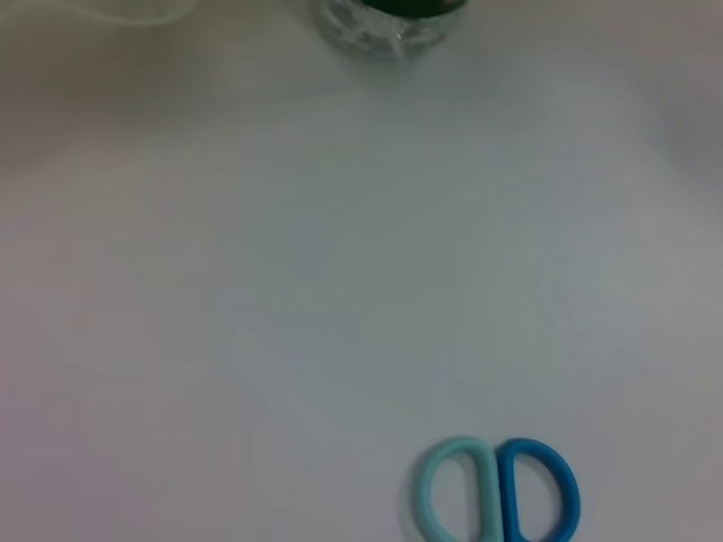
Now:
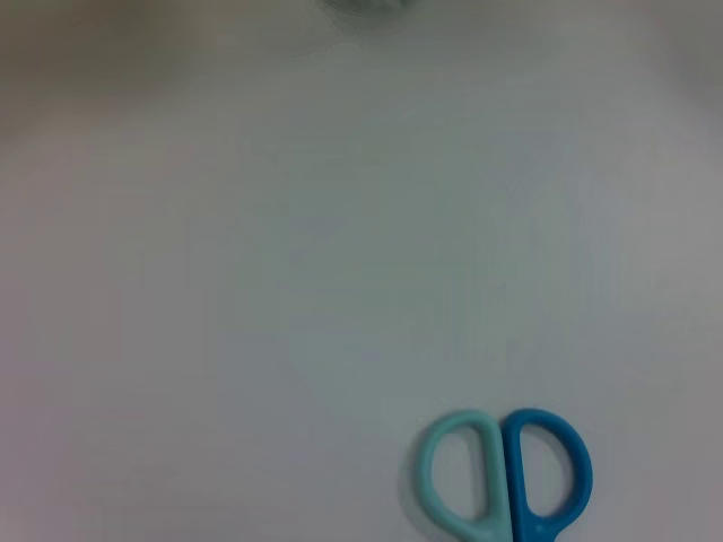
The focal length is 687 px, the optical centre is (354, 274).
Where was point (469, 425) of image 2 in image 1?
[466, 452]
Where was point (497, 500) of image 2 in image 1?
[491, 525]
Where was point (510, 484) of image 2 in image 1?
[503, 510]
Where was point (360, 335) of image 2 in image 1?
[366, 362]
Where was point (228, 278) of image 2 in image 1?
[243, 302]
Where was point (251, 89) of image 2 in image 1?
[270, 127]
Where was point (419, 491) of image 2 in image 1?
[418, 514]
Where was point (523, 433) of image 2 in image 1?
[516, 461]
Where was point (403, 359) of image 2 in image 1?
[405, 387]
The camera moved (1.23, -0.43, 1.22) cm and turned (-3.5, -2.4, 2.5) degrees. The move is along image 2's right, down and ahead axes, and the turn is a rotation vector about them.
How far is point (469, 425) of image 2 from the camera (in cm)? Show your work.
Same point in image 1: (466, 452)
Lens distortion: small
Without the rotation = (466, 452) rotated by (3.5, 2.4, -2.5) degrees = (501, 403)
Parallax in x = 501 − 469 = 32 px
Pixels from centre = 501 − 354 = 147 px
Depth = (focal length × move right − pixels from centre × move ahead) / parallax = (687 × 1.23 − 147 × 1.22) / 32 = (845.01 − 179.34) / 32 = 665.67 / 32 = 20.8 cm
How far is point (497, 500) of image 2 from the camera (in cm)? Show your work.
Same point in image 1: (491, 525)
Lens distortion: small
Without the rotation = (491, 525) rotated by (3.5, 2.4, -2.5) degrees = (528, 474)
Parallax in x = 528 − 497 = 31 px
Pixels from centre = 528 − 354 = 174 px
Depth = (focal length × move right − pixels from centre × move ahead) / parallax = (687 × 1.23 − 174 × 1.22) / 31 = (845.01 − 212.28) / 31 = 632.73 / 31 = 20.4 cm
